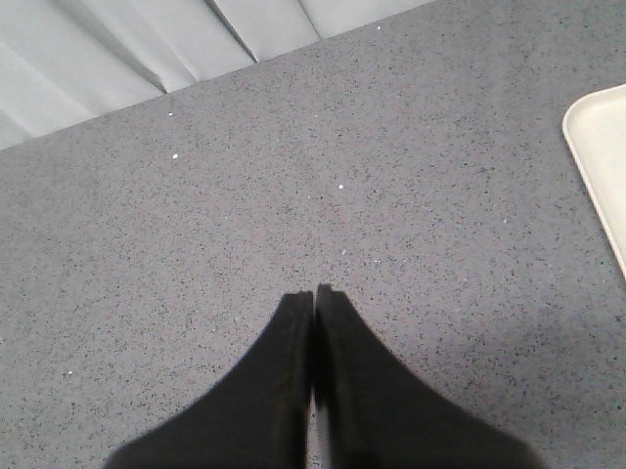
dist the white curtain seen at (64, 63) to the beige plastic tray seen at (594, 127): 60.8 cm
